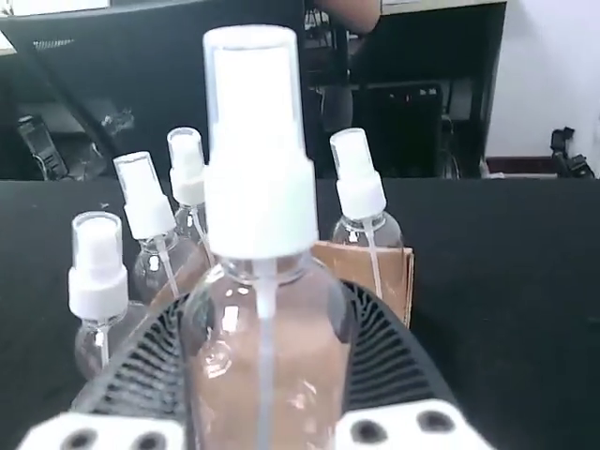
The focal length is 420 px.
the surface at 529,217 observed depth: 13.7 inches.
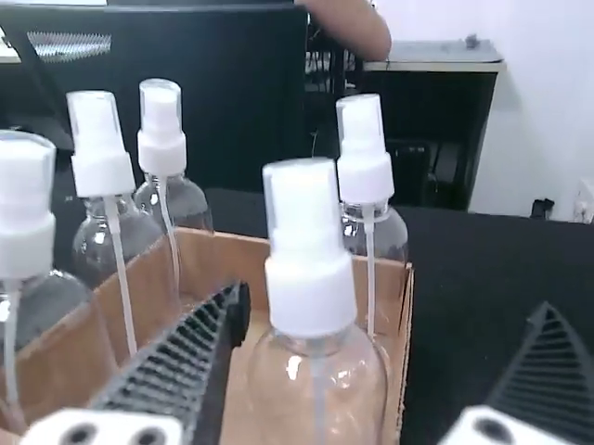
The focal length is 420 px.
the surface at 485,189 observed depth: 66.5 inches.
